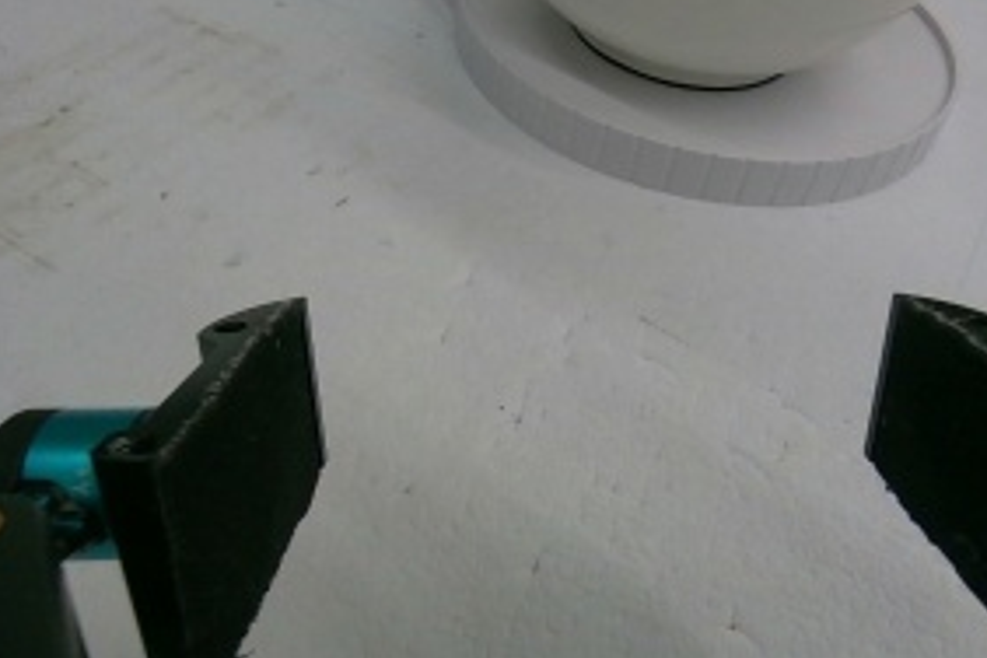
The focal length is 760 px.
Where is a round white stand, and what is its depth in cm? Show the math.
Pixel: (810, 138)
Edges: (467, 68), (944, 118)
Span in the image = √((944 − 467)² + (118 − 68)²) = 480 px
Actual span ≈ 14.5 cm
Depth = focal length × actual span ÷ span in the image = 760 × 14.5 ÷ 480 = 23.0 cm
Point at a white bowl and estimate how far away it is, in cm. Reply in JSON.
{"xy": [701, 26], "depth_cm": 19.2}
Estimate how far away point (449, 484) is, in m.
0.149
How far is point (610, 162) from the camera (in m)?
0.213
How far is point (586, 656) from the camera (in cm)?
13.0
